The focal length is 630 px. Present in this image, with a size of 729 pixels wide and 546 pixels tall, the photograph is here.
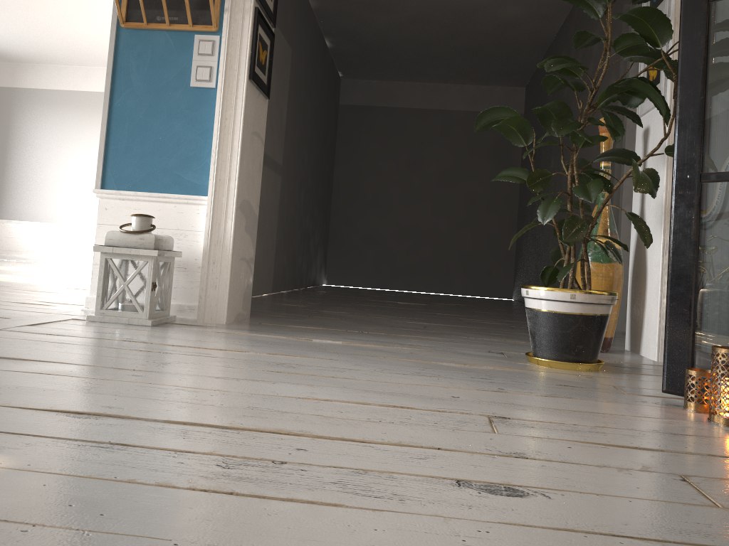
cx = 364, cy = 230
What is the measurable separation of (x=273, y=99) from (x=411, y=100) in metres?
4.06

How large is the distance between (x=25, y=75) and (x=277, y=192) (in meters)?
6.19

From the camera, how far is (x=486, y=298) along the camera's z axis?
8.51 metres

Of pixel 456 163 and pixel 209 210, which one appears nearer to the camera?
pixel 209 210

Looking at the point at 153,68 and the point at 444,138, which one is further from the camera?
the point at 444,138

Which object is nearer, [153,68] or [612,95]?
[612,95]

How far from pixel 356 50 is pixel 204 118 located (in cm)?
519

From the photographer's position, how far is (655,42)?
2.24 metres

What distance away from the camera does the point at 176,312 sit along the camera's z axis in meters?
2.98

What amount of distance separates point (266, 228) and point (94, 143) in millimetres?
5306

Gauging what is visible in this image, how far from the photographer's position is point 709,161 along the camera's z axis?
1.86 metres

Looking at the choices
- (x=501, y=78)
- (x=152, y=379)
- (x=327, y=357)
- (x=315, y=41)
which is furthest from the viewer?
(x=501, y=78)

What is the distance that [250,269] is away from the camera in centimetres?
332

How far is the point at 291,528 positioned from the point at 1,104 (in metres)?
10.6

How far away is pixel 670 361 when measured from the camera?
188 centimetres

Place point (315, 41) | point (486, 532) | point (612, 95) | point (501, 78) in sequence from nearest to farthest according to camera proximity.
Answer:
point (486, 532), point (612, 95), point (315, 41), point (501, 78)

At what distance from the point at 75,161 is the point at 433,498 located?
970 cm

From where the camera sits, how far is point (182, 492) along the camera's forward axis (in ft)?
2.81

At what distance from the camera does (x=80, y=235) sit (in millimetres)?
9345

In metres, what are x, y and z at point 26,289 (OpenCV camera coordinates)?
(-2.20, 0.39, 4.10)

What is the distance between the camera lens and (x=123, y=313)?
268cm

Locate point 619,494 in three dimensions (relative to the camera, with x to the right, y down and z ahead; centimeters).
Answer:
(40, 41, 98)

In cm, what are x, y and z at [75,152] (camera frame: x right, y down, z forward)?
(-434, -116, 944)
